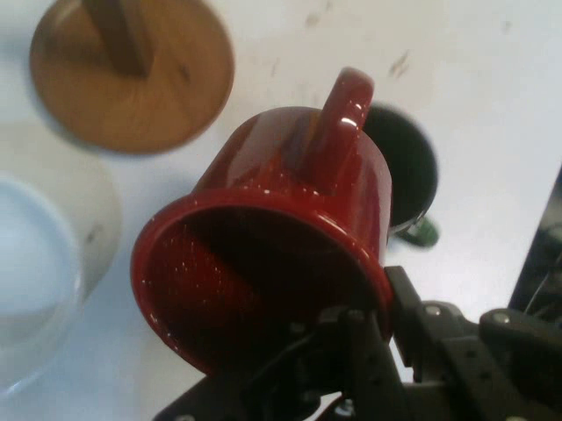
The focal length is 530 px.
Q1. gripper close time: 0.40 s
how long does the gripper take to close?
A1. the gripper close time is 0.40 s.

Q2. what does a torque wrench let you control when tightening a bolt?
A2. it lets you control how much torque you put on the bolt.

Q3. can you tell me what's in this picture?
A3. a black gripper is at a shiny red mug above a pale surface, with a dark green cup, a round wooden base with a post and a whitish round container nearby.

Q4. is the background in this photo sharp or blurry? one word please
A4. blurry

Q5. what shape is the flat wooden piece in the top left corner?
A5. it's round, like a disc.

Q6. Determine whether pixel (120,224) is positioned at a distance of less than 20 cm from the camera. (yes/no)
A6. No.

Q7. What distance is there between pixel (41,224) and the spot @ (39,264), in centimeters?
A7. 3.6 cm.

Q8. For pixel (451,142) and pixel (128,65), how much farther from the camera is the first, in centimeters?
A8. 6.0 cm.

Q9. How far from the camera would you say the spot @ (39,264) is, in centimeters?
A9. 38.0 cm.

